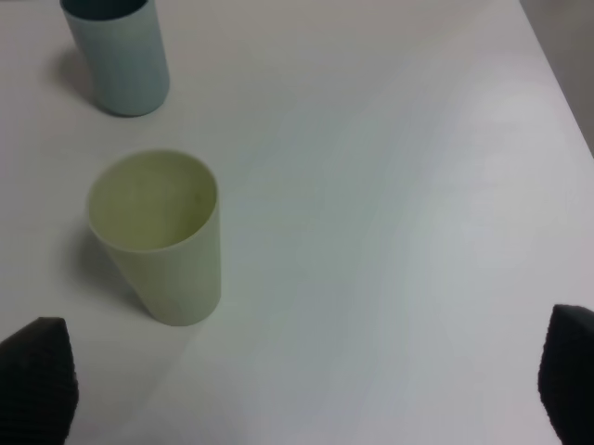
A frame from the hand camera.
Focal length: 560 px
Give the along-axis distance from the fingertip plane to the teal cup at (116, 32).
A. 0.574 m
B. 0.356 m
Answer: B.
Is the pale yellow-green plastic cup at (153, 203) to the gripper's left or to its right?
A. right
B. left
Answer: B.
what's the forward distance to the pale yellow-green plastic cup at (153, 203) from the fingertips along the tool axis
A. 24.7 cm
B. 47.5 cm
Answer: A.
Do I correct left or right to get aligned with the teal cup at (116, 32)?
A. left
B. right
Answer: A.
